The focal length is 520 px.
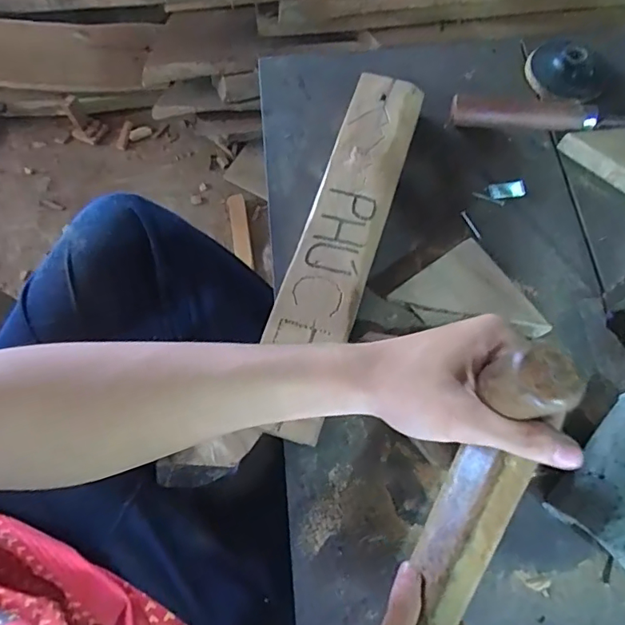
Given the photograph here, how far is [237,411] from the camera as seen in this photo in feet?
1.011

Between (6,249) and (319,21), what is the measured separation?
3.251 feet

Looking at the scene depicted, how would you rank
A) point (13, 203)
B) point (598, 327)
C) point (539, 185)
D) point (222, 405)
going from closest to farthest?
1. point (222, 405)
2. point (598, 327)
3. point (539, 185)
4. point (13, 203)

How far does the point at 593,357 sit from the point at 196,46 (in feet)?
4.720

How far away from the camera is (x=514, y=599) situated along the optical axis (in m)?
0.413

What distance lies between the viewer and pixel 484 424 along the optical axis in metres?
0.264

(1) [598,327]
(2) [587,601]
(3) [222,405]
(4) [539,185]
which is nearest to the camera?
(3) [222,405]

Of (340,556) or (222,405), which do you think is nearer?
(222,405)

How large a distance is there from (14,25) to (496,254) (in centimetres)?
159.4

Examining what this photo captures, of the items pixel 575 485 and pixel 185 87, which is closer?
pixel 575 485

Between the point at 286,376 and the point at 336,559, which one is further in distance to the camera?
the point at 336,559

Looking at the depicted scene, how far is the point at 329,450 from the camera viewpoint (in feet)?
1.493

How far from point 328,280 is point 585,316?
9.97 inches

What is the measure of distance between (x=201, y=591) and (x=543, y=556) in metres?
0.282

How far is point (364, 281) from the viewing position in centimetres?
48.0

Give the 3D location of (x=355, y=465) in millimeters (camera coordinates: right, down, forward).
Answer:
(37, 133, 450)

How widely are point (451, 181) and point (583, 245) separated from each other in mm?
149

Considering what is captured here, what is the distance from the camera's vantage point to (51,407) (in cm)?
29.1

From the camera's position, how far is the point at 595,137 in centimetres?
54.6

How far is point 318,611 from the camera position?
41.1 centimetres

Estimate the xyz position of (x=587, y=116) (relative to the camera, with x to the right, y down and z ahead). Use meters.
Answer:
(0.289, -0.207, 0.545)

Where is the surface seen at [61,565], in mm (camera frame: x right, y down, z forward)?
(-194, 196, 400)

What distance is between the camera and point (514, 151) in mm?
566
